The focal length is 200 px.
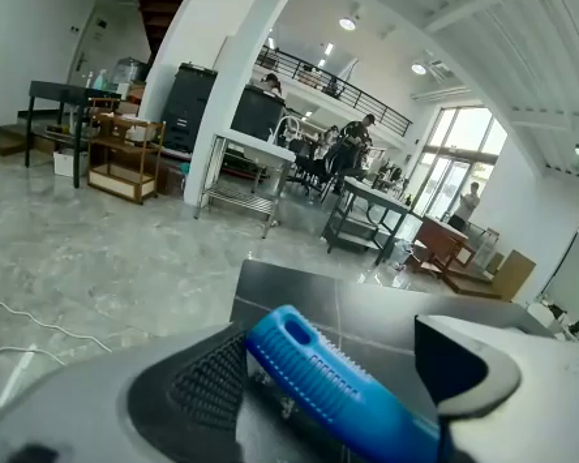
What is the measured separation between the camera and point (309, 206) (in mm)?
2307

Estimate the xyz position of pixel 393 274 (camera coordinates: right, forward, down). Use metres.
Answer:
(1.211, 2.099, 0.524)

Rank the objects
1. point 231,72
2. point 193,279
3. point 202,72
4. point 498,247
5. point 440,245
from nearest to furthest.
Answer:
point 193,279
point 231,72
point 202,72
point 440,245
point 498,247

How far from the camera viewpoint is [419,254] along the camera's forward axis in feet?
7.70

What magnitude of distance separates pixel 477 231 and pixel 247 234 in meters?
4.58

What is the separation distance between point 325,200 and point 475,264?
11.979ft

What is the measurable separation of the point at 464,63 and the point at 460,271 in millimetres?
3070

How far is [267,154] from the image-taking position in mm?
1596

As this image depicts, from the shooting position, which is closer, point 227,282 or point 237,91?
point 227,282

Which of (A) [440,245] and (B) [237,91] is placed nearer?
(B) [237,91]

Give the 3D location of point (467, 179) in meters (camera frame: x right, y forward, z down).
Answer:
(4.761, 3.927, -1.443)

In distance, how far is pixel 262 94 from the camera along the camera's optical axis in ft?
6.23

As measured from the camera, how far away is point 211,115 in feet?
5.21

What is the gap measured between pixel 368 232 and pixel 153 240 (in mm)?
2220

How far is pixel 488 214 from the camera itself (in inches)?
121.94

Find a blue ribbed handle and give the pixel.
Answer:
(334, 388)

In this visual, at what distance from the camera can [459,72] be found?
1422 millimetres

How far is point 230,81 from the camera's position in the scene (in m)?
1.48
